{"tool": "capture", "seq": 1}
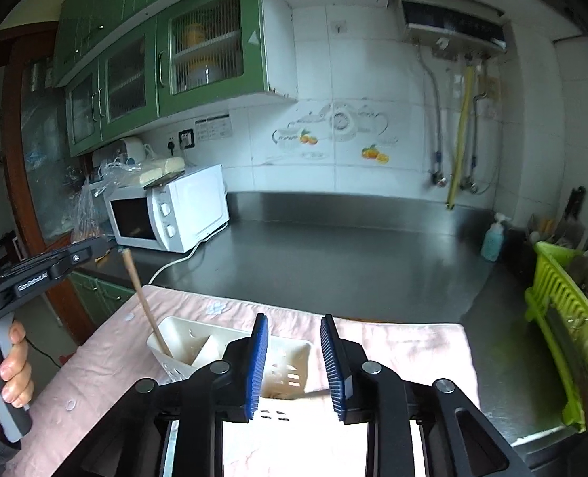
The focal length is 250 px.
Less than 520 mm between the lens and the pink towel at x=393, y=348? yep
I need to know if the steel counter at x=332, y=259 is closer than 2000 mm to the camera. yep
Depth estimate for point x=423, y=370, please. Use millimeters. 328 mm
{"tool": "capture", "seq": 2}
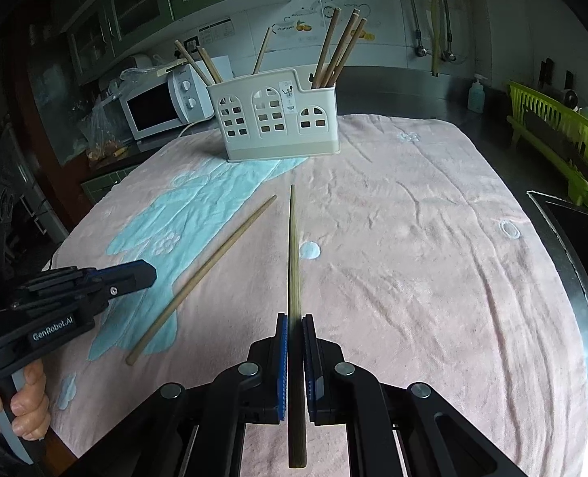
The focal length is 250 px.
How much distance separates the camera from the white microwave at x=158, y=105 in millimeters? 794 mm
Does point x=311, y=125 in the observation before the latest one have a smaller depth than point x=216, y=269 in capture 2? nope
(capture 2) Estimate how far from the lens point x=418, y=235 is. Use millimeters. 217 mm
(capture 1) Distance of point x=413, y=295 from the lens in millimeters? 537 mm
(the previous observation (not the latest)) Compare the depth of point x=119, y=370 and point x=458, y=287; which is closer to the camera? point x=119, y=370
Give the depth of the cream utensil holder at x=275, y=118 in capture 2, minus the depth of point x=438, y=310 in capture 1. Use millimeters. -135 mm
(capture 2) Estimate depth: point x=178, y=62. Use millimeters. 827 mm
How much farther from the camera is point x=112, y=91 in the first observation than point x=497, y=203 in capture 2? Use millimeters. 406 mm
